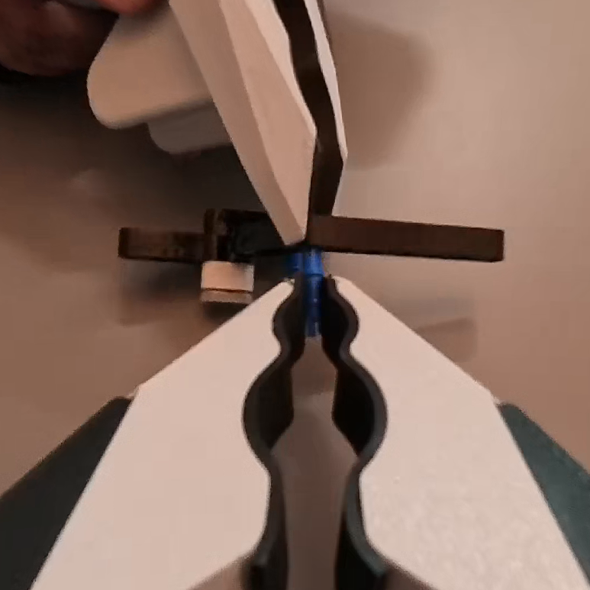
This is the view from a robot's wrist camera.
The distance separating the surface at [15, 466] and the surface at [211, 20] is roughly 0.13 m.
Measured point to point, the surface at [306, 259] and the surface at [295, 324] are 0.04 m apart.
The estimated depth of the surface at [15, 466] from the camera is 0.17 m.
The surface at [56, 192] is at a depth of 0.21 m.
From the look of it, the surface at [295, 324] is 0.12 m from the camera.
The depth of the surface at [558, 17] is 0.22 m.
